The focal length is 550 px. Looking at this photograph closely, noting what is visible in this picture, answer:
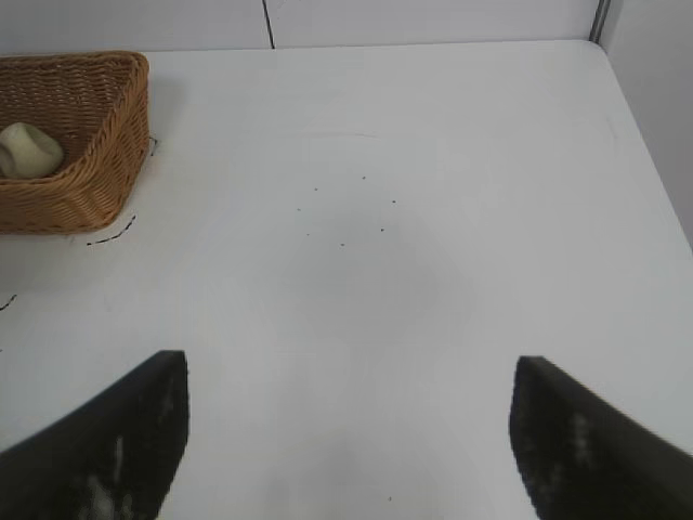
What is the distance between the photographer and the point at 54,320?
0.439m

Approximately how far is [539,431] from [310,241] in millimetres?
381

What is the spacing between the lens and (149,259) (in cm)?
47.6

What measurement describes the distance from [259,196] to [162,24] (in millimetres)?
305

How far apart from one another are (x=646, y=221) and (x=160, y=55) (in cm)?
57.6

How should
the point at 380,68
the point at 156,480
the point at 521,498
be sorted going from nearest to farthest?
the point at 156,480 → the point at 521,498 → the point at 380,68

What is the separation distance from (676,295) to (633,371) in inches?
3.17

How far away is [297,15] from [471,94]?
0.753 ft

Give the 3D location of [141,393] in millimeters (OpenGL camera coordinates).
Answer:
(-36, -25, -96)

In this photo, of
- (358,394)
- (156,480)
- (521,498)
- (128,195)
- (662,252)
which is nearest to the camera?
(156,480)

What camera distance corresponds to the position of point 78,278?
0.465 meters

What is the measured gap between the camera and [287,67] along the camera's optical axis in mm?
664

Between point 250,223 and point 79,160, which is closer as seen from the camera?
point 79,160

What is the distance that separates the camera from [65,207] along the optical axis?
45.1 cm

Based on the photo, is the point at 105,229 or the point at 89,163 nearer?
the point at 89,163

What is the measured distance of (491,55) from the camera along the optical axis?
66.0 cm

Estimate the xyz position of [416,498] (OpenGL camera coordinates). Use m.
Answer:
(0.040, -0.151, -0.336)

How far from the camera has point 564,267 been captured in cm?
44.6

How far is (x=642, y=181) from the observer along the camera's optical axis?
506mm

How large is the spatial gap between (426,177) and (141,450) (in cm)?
45.1

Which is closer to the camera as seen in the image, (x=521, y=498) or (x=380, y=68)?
(x=521, y=498)

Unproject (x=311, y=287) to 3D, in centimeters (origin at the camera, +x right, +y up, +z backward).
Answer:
(-3.1, -3.2, -44.6)

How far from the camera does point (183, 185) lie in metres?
0.534
